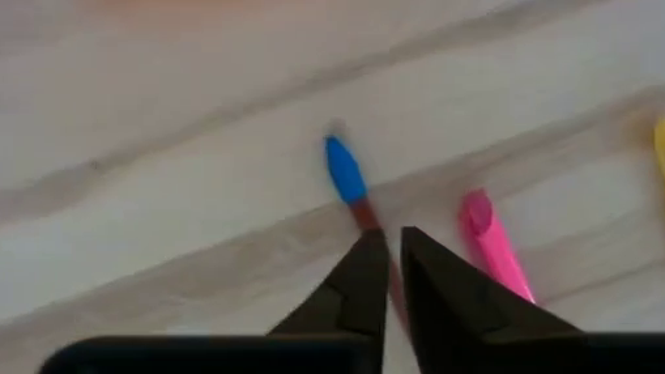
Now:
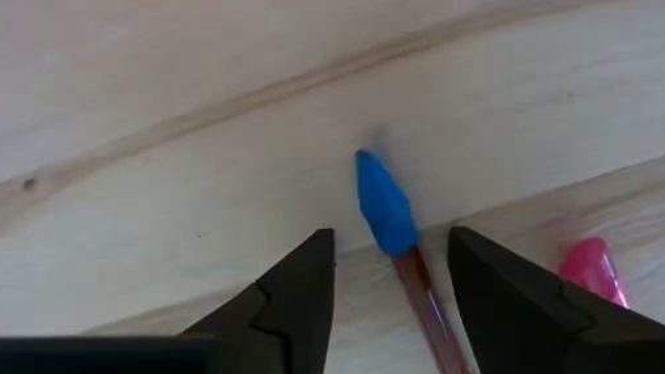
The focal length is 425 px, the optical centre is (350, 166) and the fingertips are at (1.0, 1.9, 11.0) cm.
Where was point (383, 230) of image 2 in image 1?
[344, 188]
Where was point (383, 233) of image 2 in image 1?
[344, 189]
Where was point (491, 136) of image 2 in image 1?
[412, 125]
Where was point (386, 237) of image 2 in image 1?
[345, 192]
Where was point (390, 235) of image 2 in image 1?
[348, 190]
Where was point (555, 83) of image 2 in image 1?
[449, 92]
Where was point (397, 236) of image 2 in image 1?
[353, 190]
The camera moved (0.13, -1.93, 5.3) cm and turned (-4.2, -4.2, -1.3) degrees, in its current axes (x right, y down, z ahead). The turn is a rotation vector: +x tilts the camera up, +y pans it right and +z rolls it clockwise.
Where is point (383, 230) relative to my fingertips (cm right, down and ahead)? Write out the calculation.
Same point in image 1: (344, 188)
Lens distortion: small
Without the rotation = (344, 188) rotated by (4.2, 4.2, 1.3) degrees = (375, 157)
Shift in y = 157 − 230 = -73 px
Pixels from centre = 157 − 166 = -9 px
Depth = (focal length × move down − pixels from centre × move ahead) ÷ shift = (425 × (-1.93) − (-9) × 5.3) ÷ (-73) = (-820.25 − (-47.7)) ÷ (-73) = -772.55 ÷ (-73) = 10.6 cm
Right of the camera = (x − centre x) × depth ÷ focal length = (383 − 350) × 10.6 ÷ 425 = 0.8 cm
Down from the camera = (y − centre y) × depth ÷ focal length = (230 − 166) × 10.6 ÷ 425 = 1.6 cm
Offset = (right, down, depth) − fingertips = (0.8, 1.6, 10.6) − (1.0, 1.9, 11.0) = (-0.2, -0.3, -0.4) cm
Between the fingers? yes
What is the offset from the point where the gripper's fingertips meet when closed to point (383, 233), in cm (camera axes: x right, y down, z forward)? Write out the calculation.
Same point in image 1: (344, 189)
Lens distortion: small
Without the rotation = (344, 189) rotated by (4.2, 4.2, 1.3) degrees = (375, 158)
Shift in y = 158 − 233 = -75 px
Pixels from centre = 158 − 166 = -8 px
Depth = (focal length × move down − pixels from centre × move ahead) ÷ shift = (425 × (-1.93) − (-8) × 5.3) ÷ (-75) = (-820.25 − (-42.4)) ÷ (-75) = -777.85 ÷ (-75) = 10.4 cm
Right of the camera = (x − centre x) × depth ÷ focal length = (383 − 350) × 10.4 ÷ 425 = 0.8 cm
Down from the camera = (y − centre y) × depth ÷ focal length = (233 − 166) × 10.4 ÷ 425 = 1.6 cm
Offset = (right, down, depth) − fingertips = (0.8, 1.6, 10.4) − (1.0, 1.9, 11.0) = (-0.2, -0.3, -0.6) cm
Between the fingers? yes
